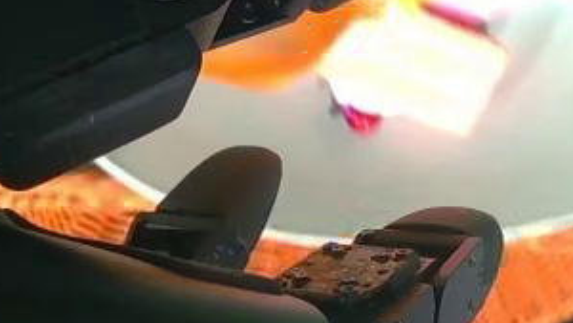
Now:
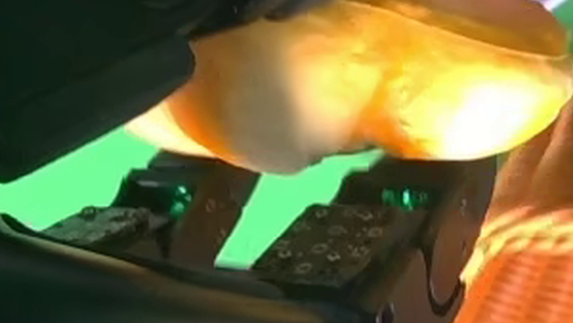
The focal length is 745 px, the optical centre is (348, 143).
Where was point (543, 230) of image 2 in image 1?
[52, 188]
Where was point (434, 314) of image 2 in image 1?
on the gripper
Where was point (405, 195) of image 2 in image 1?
moved
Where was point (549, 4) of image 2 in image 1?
hidden
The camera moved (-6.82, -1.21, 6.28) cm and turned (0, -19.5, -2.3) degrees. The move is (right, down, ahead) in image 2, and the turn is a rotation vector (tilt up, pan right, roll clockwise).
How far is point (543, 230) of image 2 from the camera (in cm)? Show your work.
Match in image 1: (52, 188)
Lens distortion: small
With the camera's turn undone = (52, 188) rotated by (0, 19.5, 2.3) degrees = (318, 179)
Parallax in x = 318 - 543 = -225 px
Pixels from centre = 318 - 348 = -30 px
Depth = (focal length * move right - pixels from centre * move ahead) / parallax = (745 * (-6.82) - (-30) * 6.28) / (-225) = (-5080.9 - (-188.4)) / (-225) = -4892.5 / (-225) = 21.7 cm
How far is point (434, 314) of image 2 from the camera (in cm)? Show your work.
Match in image 1: it moves with the camera, so can't triangulate
Depth by eye ≈ 12.0 cm
